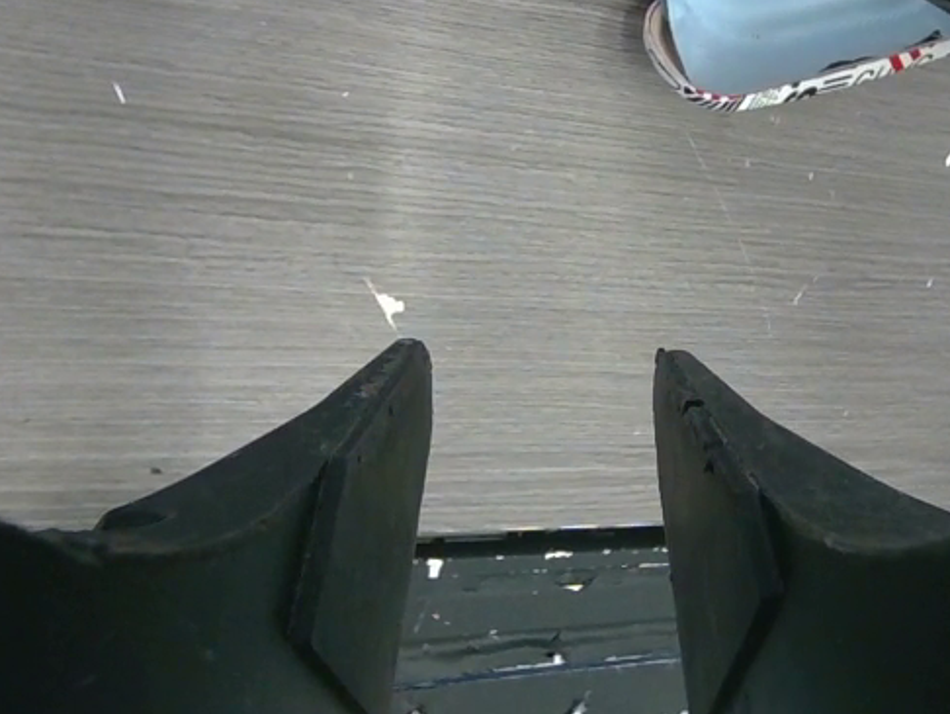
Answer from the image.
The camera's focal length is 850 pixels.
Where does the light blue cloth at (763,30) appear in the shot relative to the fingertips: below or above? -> above
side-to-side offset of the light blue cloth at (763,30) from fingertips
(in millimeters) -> right 87
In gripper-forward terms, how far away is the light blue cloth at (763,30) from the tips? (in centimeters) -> 20.4
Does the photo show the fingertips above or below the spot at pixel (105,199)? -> below
